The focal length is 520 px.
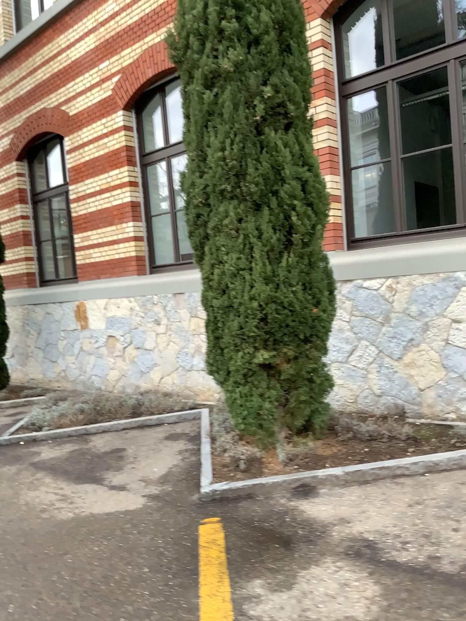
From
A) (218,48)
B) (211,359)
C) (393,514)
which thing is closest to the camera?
(393,514)

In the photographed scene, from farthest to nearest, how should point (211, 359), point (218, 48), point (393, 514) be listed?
point (211, 359)
point (218, 48)
point (393, 514)

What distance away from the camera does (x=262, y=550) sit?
111 inches

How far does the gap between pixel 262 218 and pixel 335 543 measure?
7.03ft

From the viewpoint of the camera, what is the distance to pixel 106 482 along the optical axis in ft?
13.4

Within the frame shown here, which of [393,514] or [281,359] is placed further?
[281,359]

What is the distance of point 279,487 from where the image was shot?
362cm

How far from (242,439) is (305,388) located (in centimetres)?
65

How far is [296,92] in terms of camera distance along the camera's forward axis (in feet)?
12.3

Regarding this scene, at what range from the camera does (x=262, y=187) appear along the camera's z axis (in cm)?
368

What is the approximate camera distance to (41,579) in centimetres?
276

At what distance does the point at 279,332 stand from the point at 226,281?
1.79 ft

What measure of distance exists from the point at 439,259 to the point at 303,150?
1621mm

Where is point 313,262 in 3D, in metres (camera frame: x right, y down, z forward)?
(0.61, -0.31, 3.89)

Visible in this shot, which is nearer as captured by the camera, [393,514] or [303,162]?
[393,514]

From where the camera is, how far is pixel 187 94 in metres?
3.73

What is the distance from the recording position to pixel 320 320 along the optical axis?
3979 millimetres

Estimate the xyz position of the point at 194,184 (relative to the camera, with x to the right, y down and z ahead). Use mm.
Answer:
(-284, -899, 3887)

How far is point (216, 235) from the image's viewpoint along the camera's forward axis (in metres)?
3.82

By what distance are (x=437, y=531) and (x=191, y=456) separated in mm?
2241

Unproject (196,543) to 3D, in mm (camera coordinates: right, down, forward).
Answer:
(-203, 1376, 2963)

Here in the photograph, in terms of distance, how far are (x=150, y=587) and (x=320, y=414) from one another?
78.4 inches
